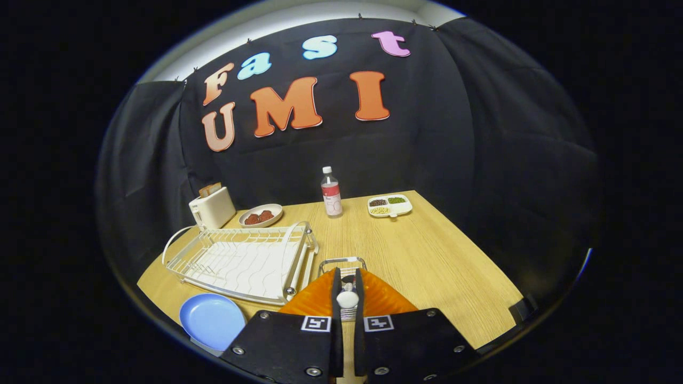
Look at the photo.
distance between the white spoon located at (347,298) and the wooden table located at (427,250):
317 millimeters
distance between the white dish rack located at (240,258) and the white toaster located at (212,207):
347 millimeters
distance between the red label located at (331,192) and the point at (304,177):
304 millimeters
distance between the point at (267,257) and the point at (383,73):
885 millimeters
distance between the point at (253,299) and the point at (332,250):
223 millimeters
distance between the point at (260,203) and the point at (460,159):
1016 millimeters
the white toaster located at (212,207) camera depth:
553 millimeters
